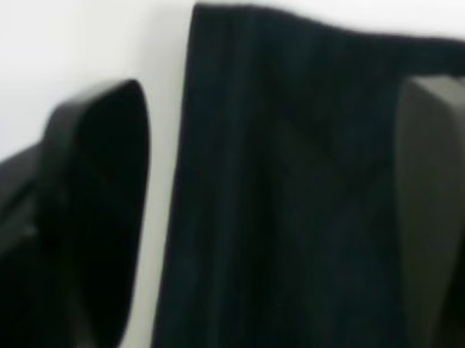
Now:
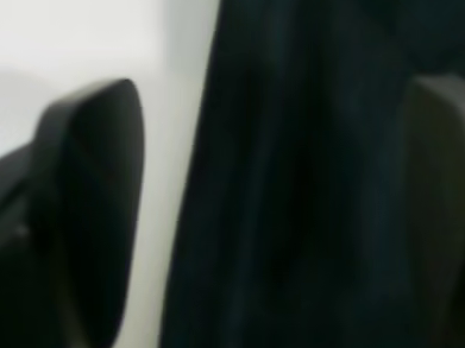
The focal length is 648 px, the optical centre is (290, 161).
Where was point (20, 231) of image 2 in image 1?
on the gripper
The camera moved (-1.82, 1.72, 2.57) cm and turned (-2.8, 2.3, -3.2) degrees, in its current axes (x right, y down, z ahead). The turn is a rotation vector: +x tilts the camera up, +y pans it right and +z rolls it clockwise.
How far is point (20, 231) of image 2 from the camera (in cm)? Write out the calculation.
Same point in image 1: it moves with the camera, so can't triangulate
Depth ~ 8.1 cm
